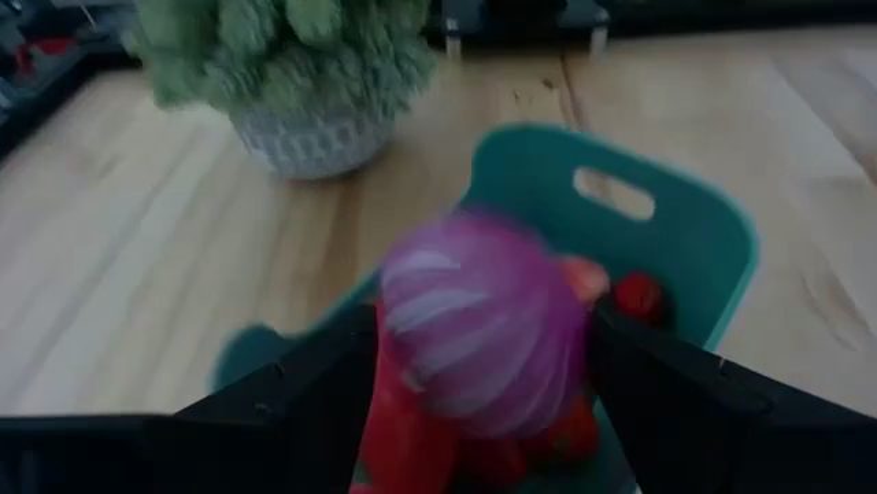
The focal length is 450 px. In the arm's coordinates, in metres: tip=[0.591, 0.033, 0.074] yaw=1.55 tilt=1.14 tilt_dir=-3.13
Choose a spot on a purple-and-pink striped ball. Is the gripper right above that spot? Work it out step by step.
Purple-and-pink striped ball: pixel (483, 336)
Spot straight below the gripper: (482, 329)
Error right in the picture ≈ -0.001 m
Error up in the picture ≈ -0.010 m
Picture right, in the arm's axes = (cos(yaw), sin(yaw)) = (cos(1.55), sin(1.55)) = (0.021, 1.000)
Picture up, in the arm's axes = (-sin(yaw), cos(yaw)) = (-1.000, 0.021)
Move = error right × picture right + error up × picture up = -0.001 × (0.021, 1.000) + (-0.010) × (-1.000, 0.021) = (0.010, -0.001) m
Goal = tip + move = (0.591, 0.033) + (0.010, -0.001) = (0.601, 0.032) m
Distance to move = √(0.010² + (-0.001)²) = 0.010 m
Lined up (within 0.02 m)? 0.010 < 0.02, so yes
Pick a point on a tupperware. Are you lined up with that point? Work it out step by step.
Tupperware: pixel (685, 247)
Spot straight below the gripper: (482, 329)
Error right in the picture ≈ 0.074 m
Error up in the picture ≈ 0.047 m
Picture right, in the arm's axes = (cos(yaw), sin(yaw)) = (cos(1.55), sin(1.55)) = (0.021, 1.000)
Picture up, in the arm's axes = (-sin(yaw), cos(yaw)) = (-1.000, 0.021)
Move = error right × picture right + error up × picture up = 0.074 × (0.021, 1.000) + 0.047 × (-1.000, 0.021) = (-0.045, 0.075) m
Goal = tip + move = (0.591, 0.033) + (-0.045, 0.075) = (0.546, 0.108) m
Distance to move = √((-0.045)² + 0.075²) = 0.087 m
Lined up (within 0.02 m)? 0.087 ≥ 0.02, so no
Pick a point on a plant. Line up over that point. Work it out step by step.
Plant: pixel (288, 55)
Spot straight below the gripper: (482, 329)
Error right in the picture ≈ -0.069 m
Error up in the picture ≈ 0.118 m
Picture right, in the arm's axes = (cos(yaw), sin(yaw)) = (cos(1.55), sin(1.55)) = (0.021, 1.000)
Picture up, in the arm's axes = (-sin(yaw), cos(yaw)) = (-1.000, 0.021)
Move = error right × picture right + error up × picture up = -0.069 × (0.021, 1.000) + 0.118 × (-1.000, 0.021) = (-0.119, -0.067) m
Goal = tip + move = (0.591, 0.033) + (-0.119, -0.067) = (0.472, -0.034) m
Distance to move = √((-0.119)² + (-0.067)²) = 0.137 m
Lined up already (within 0.02 m)? 0.137 ≥ 0.02, so no
